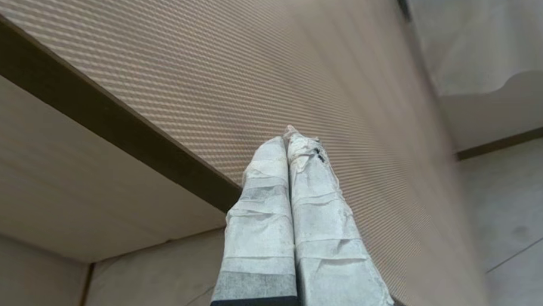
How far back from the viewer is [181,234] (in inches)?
44.98

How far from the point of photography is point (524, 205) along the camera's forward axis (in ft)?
2.44

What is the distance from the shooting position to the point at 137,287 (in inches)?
48.41

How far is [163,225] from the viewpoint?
1.09 meters

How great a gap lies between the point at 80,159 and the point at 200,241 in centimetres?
48.9

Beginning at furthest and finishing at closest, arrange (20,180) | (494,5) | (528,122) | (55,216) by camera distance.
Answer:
(55,216), (20,180), (528,122), (494,5)

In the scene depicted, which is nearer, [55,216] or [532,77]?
[532,77]

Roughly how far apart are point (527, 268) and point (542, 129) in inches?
10.81

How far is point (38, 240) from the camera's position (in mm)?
1184

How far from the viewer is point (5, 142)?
0.76 meters

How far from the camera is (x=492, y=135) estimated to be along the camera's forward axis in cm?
77.9

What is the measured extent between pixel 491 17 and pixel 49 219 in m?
1.13

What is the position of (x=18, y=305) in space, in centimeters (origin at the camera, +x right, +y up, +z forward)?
(-81.6, -49.0, 117.0)

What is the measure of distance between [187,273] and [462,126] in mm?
846

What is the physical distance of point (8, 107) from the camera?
0.68 meters

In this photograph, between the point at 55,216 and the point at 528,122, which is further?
the point at 55,216

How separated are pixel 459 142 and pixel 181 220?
72.5cm

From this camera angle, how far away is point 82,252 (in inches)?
50.10

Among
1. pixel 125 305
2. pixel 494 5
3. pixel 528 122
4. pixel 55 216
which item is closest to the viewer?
pixel 494 5

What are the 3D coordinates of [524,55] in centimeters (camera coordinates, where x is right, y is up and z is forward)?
(38.8, 14.8, 60.5)

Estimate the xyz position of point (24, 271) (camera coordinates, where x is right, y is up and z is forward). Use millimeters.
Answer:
(-823, -392, 1217)

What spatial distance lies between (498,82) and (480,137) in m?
0.17

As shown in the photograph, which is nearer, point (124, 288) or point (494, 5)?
point (494, 5)
